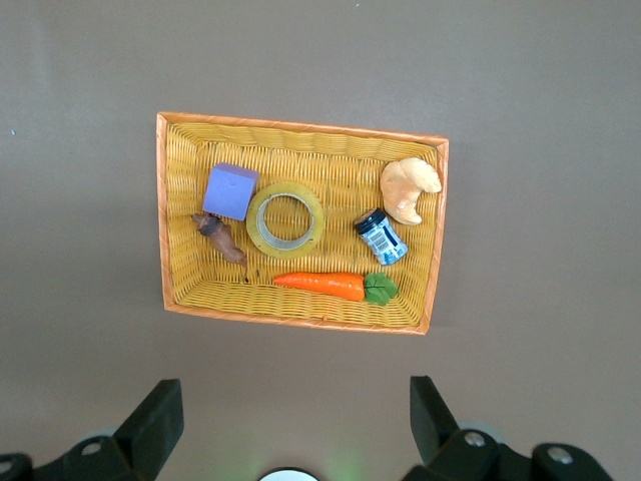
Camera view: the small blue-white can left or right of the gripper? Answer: Right.
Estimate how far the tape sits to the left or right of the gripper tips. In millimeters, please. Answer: 59 mm left.
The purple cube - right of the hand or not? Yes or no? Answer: No.
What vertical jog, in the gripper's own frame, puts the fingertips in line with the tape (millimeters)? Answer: 6 mm up.
